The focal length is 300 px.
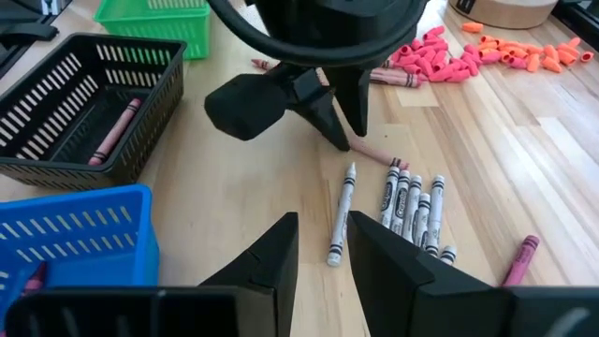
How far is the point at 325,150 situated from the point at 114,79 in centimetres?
22.7

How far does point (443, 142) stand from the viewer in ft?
0.939

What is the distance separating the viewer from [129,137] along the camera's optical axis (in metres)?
0.210

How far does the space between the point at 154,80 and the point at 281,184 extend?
0.572 ft

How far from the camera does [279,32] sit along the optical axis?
0.661 ft

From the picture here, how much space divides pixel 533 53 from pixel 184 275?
0.456 metres

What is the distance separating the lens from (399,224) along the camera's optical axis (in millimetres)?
224

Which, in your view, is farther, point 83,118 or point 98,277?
point 83,118

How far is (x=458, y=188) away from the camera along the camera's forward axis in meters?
0.254

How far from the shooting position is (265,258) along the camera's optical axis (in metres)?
0.069

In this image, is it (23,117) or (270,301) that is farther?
(23,117)

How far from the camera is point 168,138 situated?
277 mm

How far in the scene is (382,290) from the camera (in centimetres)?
7.5

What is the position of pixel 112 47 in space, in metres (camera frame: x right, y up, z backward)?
(-0.176, 0.117, -0.288)

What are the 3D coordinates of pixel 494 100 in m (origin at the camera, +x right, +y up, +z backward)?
(0.214, 0.076, -0.328)

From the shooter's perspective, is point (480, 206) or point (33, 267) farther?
point (480, 206)

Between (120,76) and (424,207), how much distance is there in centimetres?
31.1
